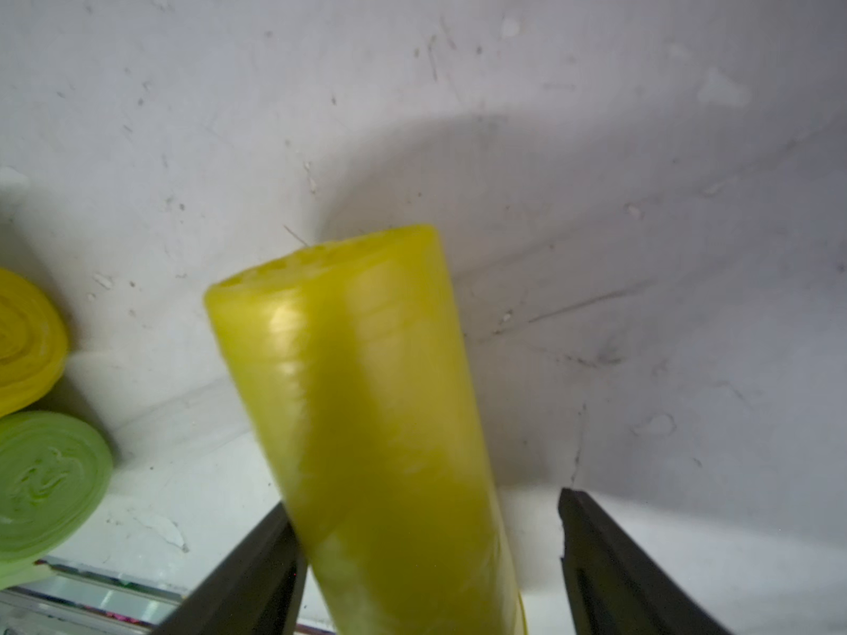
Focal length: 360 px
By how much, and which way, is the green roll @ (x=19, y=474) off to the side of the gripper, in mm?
Left by 134 mm.
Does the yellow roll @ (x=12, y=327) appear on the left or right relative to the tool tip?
Left.
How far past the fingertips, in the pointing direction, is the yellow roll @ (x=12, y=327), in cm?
3.1 cm.
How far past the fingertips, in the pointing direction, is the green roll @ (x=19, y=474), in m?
0.017 m.
